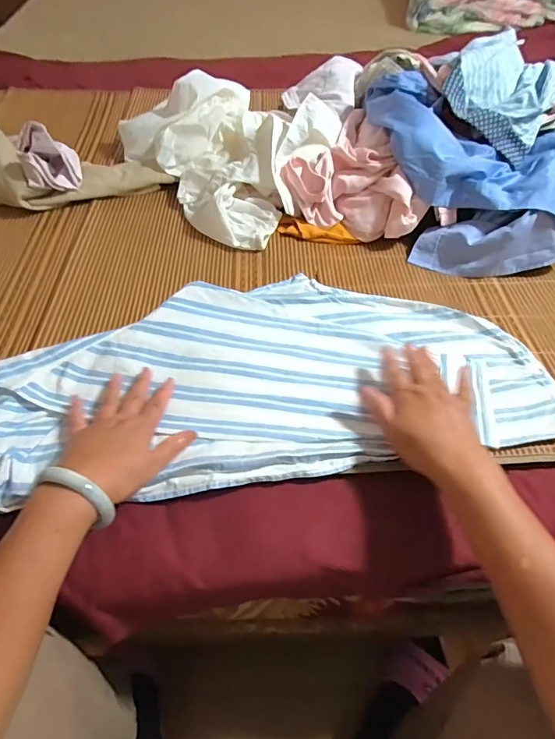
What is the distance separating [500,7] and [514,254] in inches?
39.55

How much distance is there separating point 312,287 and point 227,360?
0.17 m

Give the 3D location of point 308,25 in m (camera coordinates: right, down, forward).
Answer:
(0.096, -1.083, 1.362)

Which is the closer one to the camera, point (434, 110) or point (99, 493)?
point (99, 493)

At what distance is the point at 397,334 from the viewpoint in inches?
22.83

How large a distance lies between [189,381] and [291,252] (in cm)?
28.8

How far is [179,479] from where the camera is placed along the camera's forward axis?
17.46 inches

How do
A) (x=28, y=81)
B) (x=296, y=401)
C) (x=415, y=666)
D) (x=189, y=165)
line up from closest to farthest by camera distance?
(x=296, y=401), (x=415, y=666), (x=189, y=165), (x=28, y=81)

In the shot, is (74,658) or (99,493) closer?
(99,493)

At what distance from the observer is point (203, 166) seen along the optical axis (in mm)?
763

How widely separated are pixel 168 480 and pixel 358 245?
0.48 meters

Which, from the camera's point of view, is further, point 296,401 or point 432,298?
point 432,298

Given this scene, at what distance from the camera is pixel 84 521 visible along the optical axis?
1.194 feet

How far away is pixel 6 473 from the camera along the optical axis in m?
0.42

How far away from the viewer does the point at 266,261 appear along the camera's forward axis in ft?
2.21

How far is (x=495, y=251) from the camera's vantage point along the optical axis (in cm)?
63.1

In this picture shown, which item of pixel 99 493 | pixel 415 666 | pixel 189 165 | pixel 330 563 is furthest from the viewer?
pixel 189 165

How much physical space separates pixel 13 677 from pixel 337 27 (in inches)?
66.34

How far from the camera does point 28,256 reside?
659mm

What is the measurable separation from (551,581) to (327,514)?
191 mm

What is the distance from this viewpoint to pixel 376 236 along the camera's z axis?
0.70m

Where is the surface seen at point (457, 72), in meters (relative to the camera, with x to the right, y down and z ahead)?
(0.266, -0.438, 0.641)

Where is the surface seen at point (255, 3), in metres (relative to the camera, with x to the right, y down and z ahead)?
(-0.073, -1.193, 1.408)
